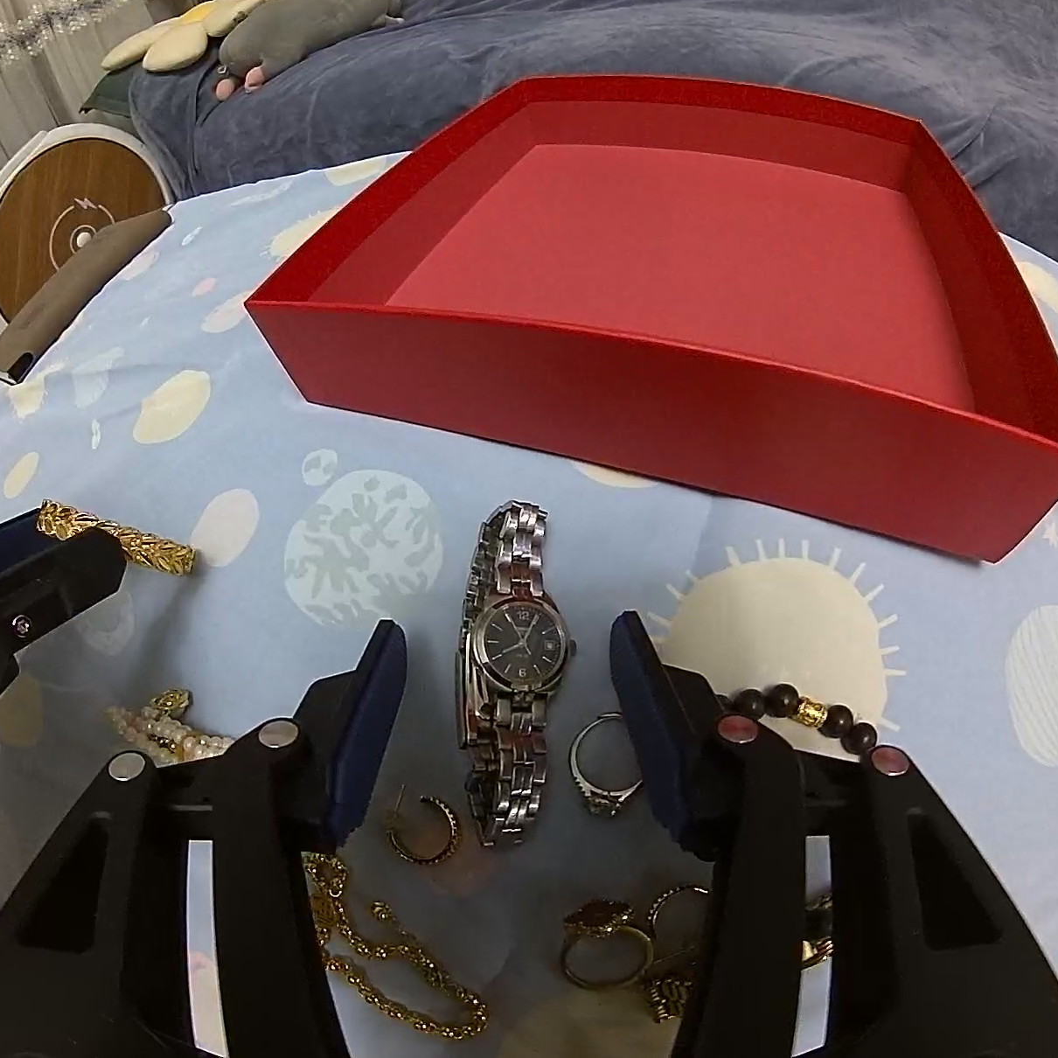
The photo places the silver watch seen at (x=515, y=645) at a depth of 12 centimetres.
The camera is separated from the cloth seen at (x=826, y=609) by 11 centimetres.
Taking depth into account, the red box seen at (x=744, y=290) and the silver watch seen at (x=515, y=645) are 16 centimetres apart.
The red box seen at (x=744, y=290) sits 18 centimetres from the camera.
